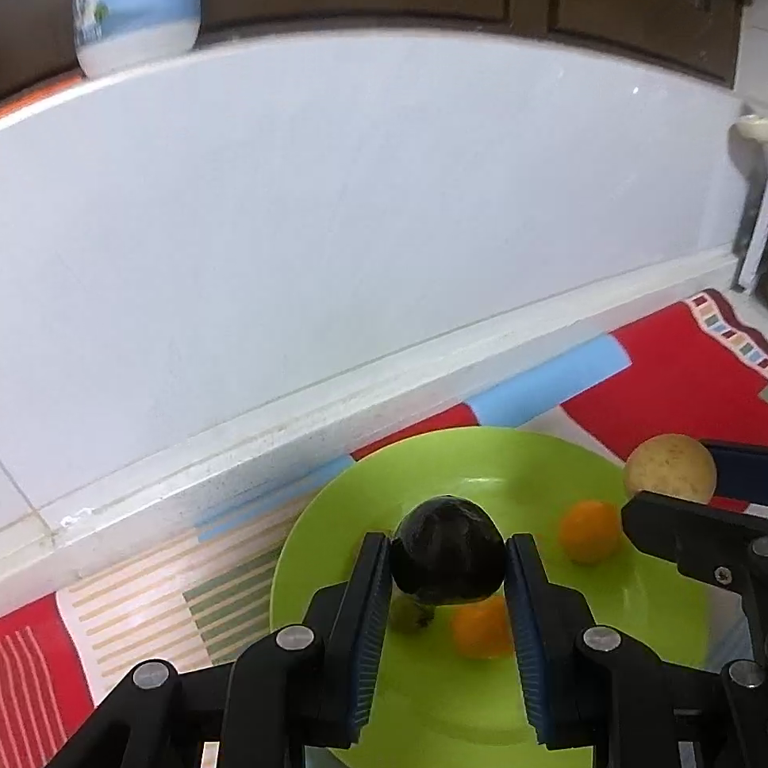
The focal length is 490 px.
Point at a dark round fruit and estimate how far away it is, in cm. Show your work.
Pixel: (446, 549)
Edge pixels: (390, 553), (504, 546)
Size in pixels = sqrt((504 - 390)^2 + (553 - 546)^2) = 114 px
Real size: about 2.7 cm
Distance from the camera = focal length * real size / size in pixels = 490 * 2.7 / 114 = 11.6 cm
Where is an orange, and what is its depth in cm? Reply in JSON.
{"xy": [592, 524], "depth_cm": 24.0}
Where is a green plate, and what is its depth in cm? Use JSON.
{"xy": [446, 739], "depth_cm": 17.9}
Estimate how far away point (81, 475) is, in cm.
20.5
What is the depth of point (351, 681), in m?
0.070
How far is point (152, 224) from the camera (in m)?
0.166
